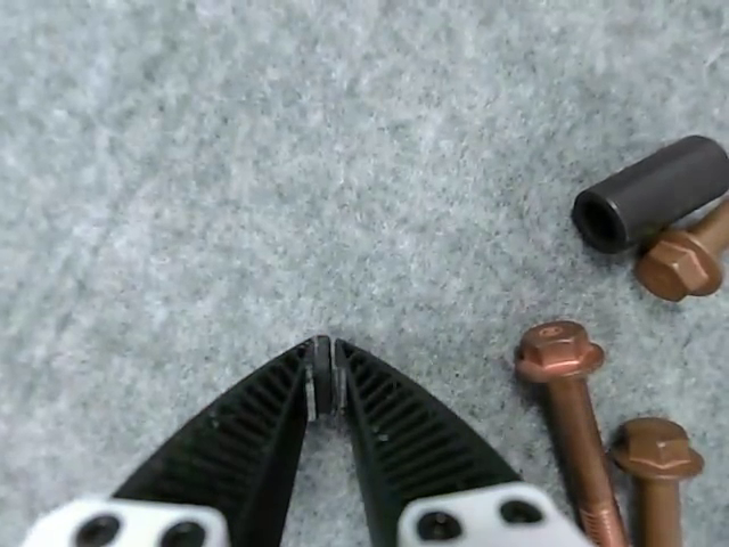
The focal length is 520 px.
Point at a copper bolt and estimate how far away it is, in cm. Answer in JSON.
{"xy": [558, 353], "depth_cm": 11.7}
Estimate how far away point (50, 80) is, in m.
0.112
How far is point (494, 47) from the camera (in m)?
0.128
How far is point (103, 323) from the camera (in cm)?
11.6
